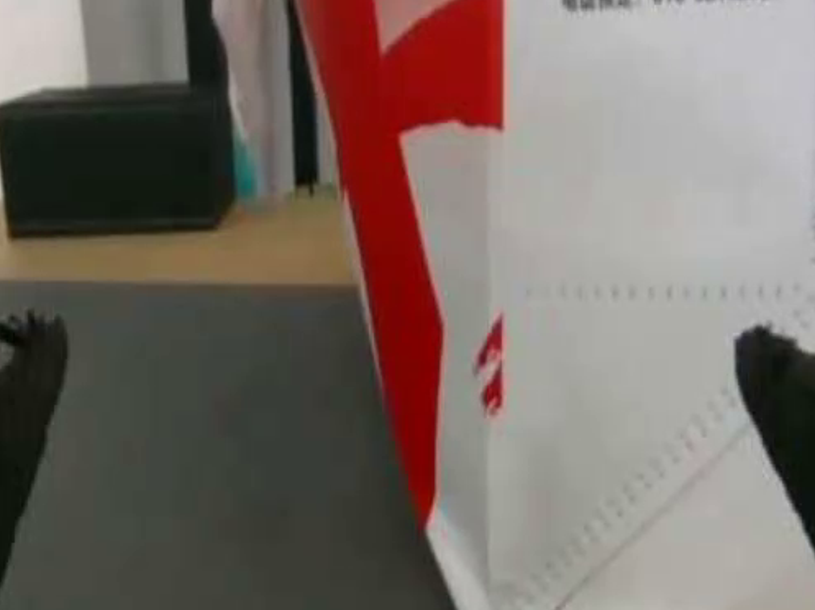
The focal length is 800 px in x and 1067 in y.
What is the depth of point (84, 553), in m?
0.331
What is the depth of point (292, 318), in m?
0.539
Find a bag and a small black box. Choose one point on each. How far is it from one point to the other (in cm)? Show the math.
Bag: pixel (704, 48), depth: about 21.4 cm
Small black box: pixel (97, 159), depth: about 72.8 cm
Difference in the image plane: about 32.2 cm
Depth difference = 72.8 - 21.4 = 51.4 cm
Total distance = sqrt(difference in the image plane^2 + depth difference^2) = sqrt(32.2^2 + 51.4^2) = 60.7 cm
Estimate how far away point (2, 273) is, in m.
0.659
